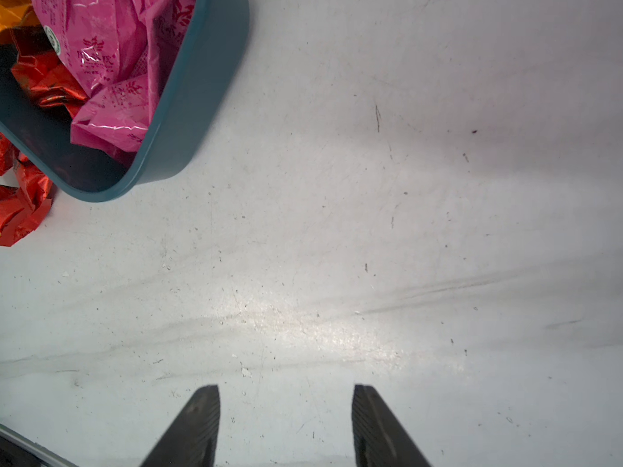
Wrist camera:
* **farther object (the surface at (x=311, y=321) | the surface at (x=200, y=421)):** The surface at (x=311, y=321)
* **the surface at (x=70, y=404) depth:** 30.7 centimetres
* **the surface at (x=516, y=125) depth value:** 16.2 centimetres
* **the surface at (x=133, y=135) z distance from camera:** 16.6 centimetres
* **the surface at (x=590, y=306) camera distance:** 16.8 centimetres
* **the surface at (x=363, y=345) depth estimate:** 20.5 centimetres
